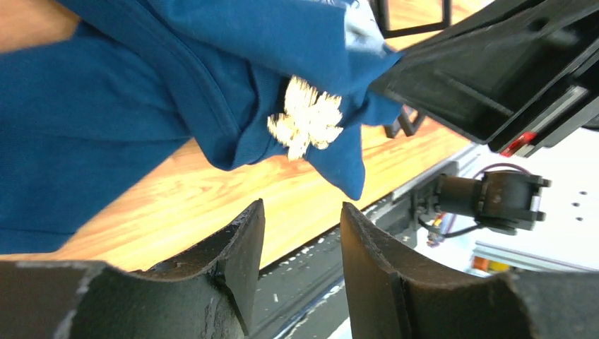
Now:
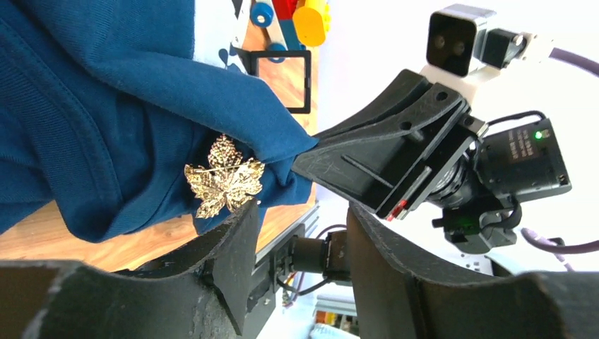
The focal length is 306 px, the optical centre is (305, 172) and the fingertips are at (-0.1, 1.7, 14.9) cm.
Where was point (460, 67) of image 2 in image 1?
out of view
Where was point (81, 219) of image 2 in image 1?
[215, 152]
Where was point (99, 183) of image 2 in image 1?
[220, 118]
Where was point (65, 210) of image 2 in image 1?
[202, 145]
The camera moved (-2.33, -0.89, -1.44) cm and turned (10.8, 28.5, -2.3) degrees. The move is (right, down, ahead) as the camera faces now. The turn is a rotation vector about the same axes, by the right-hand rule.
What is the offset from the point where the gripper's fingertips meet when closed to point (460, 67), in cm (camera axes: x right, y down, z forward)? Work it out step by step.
Match in image 1: out of view, so can't triangulate
Depth ≈ 22.2 cm
Right of the camera ≈ 11.4 cm
Down from the camera ≈ -7.7 cm
Offset = (right, down, depth) - fingertips = (11.4, -7.7, 22.2) - (-0.1, 1.7, 14.9) = (11.5, -9.4, 7.3) cm
If I closed now, would that point be between the fingertips? no
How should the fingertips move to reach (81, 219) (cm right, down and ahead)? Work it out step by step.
Match in image 1: (215, 152)
Lens distortion: small
Without the rotation = (215, 152) rotated by (-10.8, -28.5, 2.3) degrees = (-1, 206)
Shift in x = -1 - 81 = -82 px
Pixels from centre = -1 - 305 = -306 px
Depth = (focal length * move right - pixels from centre * move ahead) / shift = (306 * (-2.33) - (-306) * (-1.44)) / (-82) = (-712.98 - 440.64) / (-82) = -1153.62 / (-82) = 14.1 cm
Right of the camera ≈ -10.5 cm
Down from the camera ≈ 2.2 cm
Offset = (right, down, depth) - fingertips = (-10.5, 2.2, 14.1) - (-0.1, 1.7, 14.9) = (-10.4, 0.5, -0.8) cm
If I closed now, would that point be between the fingertips? no
